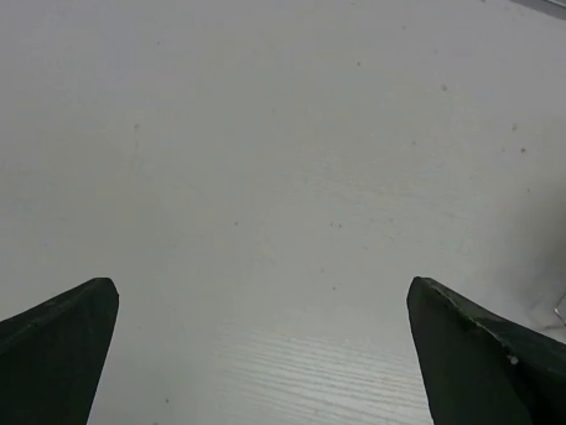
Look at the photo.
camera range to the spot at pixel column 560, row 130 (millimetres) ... 534
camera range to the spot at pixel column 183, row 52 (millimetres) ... 461
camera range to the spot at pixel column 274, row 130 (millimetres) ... 453
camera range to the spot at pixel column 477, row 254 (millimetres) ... 455
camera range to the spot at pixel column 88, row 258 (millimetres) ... 375
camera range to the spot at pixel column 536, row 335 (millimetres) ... 92
